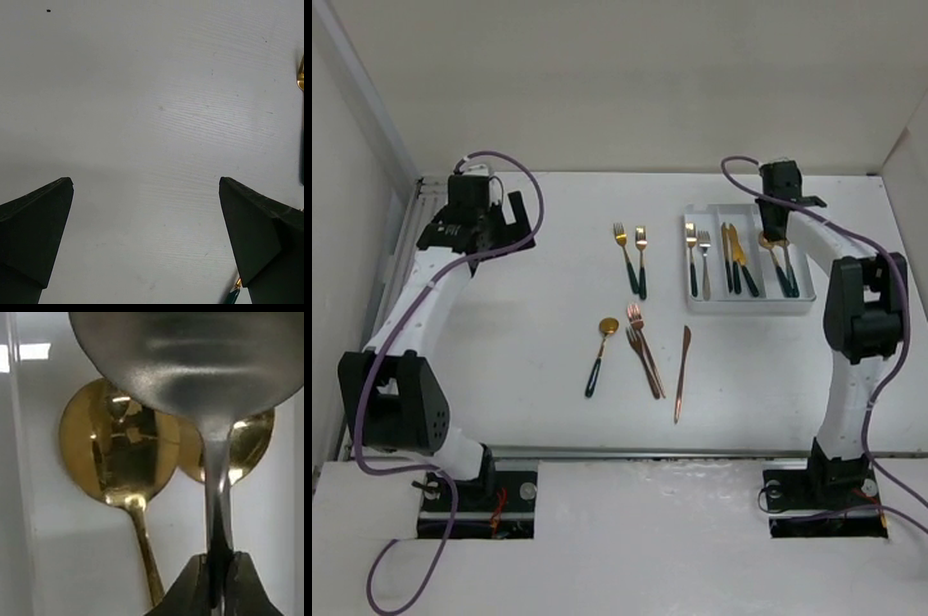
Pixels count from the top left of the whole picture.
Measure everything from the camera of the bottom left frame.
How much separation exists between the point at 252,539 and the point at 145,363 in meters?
0.11

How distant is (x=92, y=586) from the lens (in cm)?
20.0

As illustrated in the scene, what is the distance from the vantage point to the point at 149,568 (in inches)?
7.90

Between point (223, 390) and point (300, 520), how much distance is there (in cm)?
10.0

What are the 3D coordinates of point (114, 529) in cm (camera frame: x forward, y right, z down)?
(19.9, -1.3, 2.4)

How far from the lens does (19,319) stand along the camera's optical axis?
18.5cm

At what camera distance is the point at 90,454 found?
0.19 m

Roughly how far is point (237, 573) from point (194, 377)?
46mm

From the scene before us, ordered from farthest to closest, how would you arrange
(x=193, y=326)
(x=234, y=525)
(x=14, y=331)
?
(x=234, y=525)
(x=14, y=331)
(x=193, y=326)

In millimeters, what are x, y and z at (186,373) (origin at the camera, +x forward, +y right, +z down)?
(127, 8, -21)

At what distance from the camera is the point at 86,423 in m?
0.19

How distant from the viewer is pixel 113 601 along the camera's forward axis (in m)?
0.20

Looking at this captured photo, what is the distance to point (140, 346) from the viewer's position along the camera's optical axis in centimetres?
12.6

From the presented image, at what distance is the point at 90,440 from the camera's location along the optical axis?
186 mm

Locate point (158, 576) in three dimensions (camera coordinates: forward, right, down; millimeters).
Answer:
(203, 3, 42)

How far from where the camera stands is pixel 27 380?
0.614 feet

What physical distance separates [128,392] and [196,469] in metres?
0.07

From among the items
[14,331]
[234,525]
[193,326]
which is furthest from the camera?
[234,525]

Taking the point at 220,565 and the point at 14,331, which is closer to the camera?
the point at 220,565

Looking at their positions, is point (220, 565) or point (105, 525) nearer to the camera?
point (220, 565)

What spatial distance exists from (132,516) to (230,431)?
73mm
